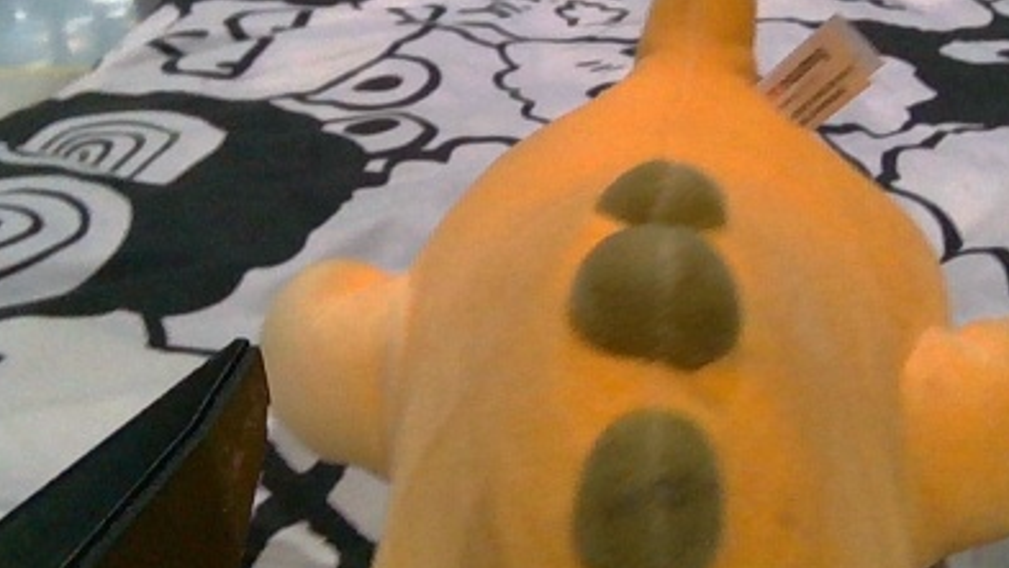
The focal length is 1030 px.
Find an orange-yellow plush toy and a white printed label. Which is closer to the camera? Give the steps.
Orange-yellow plush toy: at (676, 412), depth ≈ 11.8 cm
White printed label: at (835, 62), depth ≈ 28.9 cm
Depths: 11.8 < 28.9
Answer: orange-yellow plush toy
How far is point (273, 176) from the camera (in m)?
0.526
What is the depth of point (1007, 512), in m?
0.195
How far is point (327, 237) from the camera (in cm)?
45.3
